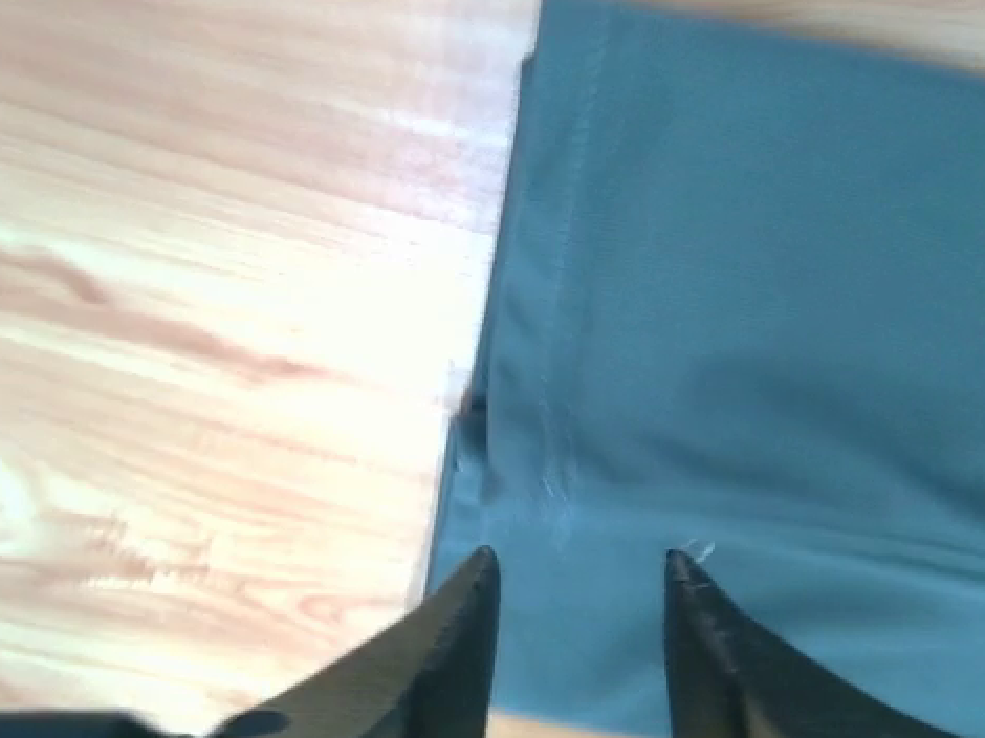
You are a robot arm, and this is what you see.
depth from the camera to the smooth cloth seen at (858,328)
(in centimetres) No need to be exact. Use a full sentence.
In this image, the depth of the smooth cloth is roughly 20 centimetres.
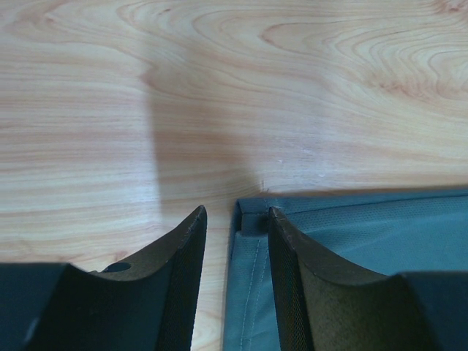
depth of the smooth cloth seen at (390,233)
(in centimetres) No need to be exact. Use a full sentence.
In this image, the depth of the smooth cloth is roughly 18 centimetres.
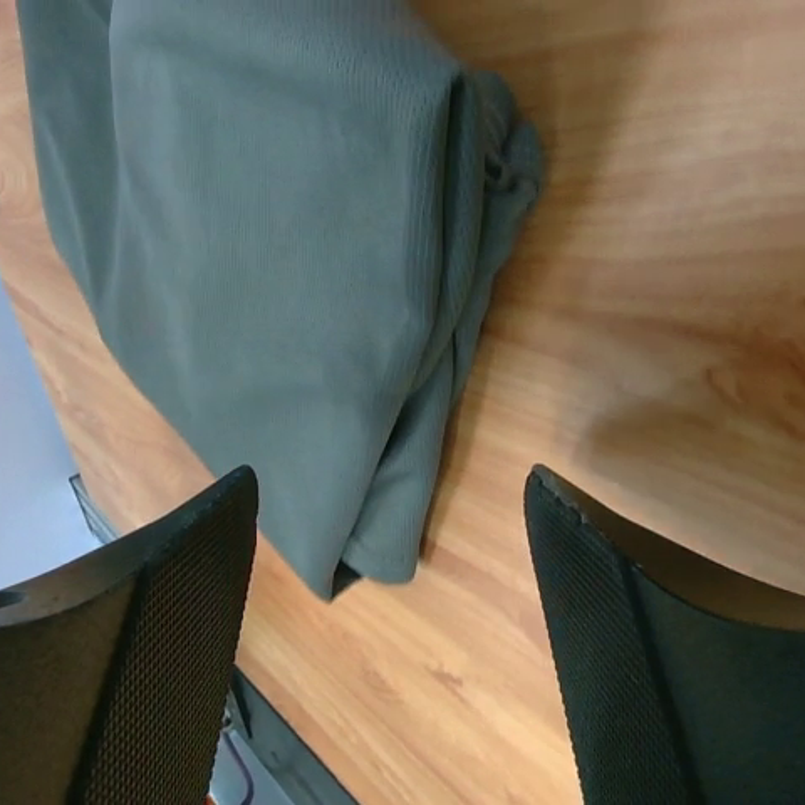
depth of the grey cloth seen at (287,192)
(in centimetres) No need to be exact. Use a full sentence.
In this image, the depth of the grey cloth is roughly 15 centimetres.
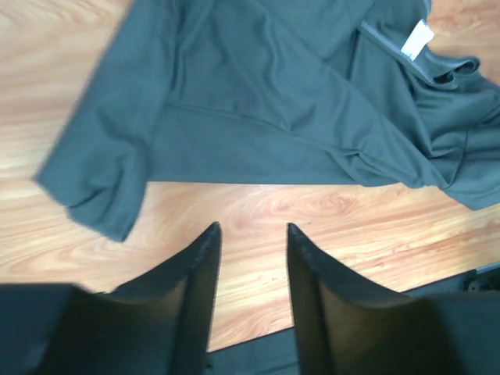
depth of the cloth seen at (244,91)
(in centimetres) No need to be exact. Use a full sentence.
In this image, the depth of the cloth is roughly 30 centimetres.
